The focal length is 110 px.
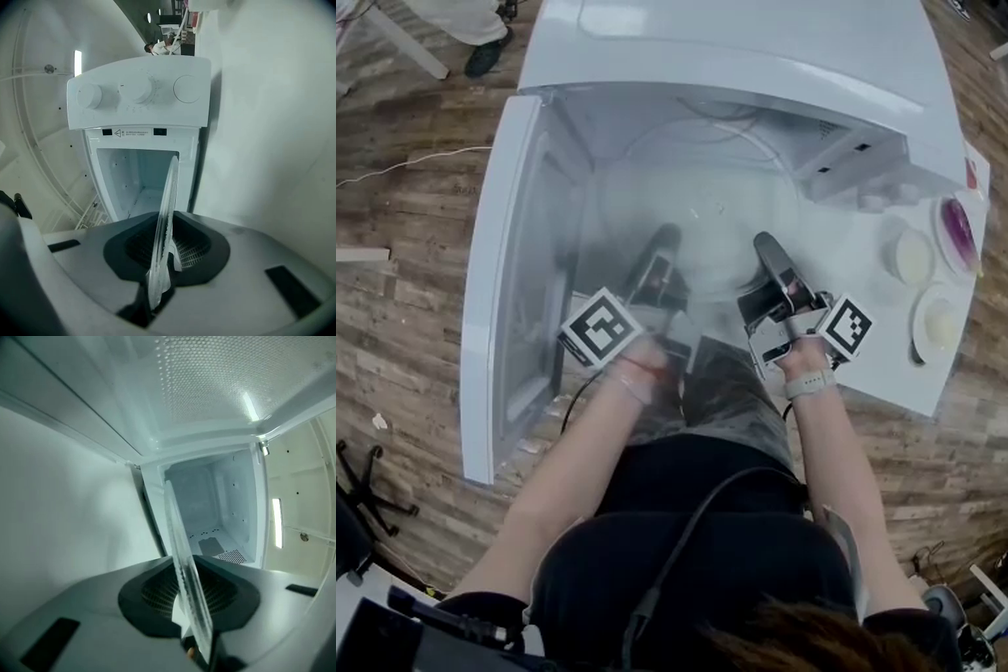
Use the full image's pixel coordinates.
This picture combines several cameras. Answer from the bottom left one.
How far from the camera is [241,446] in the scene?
0.150 m

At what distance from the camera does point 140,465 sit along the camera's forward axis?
0.165 meters

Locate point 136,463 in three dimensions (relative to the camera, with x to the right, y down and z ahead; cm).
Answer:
(-4.7, -5.9, 15.2)

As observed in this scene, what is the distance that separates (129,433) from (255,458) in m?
0.212

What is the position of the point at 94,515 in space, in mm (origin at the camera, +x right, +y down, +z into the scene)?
(-66, 10, 91)

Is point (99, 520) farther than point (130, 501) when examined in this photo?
No

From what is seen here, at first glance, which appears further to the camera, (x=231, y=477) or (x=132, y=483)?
(x=231, y=477)

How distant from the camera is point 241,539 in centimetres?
28.1

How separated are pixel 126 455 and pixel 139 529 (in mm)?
114

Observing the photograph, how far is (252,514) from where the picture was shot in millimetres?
197

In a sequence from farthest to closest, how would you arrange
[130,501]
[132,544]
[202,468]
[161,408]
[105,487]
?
[202,468]
[130,501]
[132,544]
[105,487]
[161,408]

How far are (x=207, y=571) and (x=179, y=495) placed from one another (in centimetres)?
36.9

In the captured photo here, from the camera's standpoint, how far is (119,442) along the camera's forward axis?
0.089 metres

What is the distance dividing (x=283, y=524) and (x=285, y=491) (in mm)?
949

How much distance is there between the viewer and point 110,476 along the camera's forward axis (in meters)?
0.128

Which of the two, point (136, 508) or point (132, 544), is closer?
point (132, 544)

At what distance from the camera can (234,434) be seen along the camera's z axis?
4.27 inches

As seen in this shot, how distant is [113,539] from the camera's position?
0.109 meters

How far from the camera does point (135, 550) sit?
0.477ft

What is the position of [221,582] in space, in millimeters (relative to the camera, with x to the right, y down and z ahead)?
(35, 57, 61)

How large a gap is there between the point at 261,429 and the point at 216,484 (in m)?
0.302

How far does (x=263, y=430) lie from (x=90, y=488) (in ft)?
0.721

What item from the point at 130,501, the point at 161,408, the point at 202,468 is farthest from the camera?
the point at 202,468
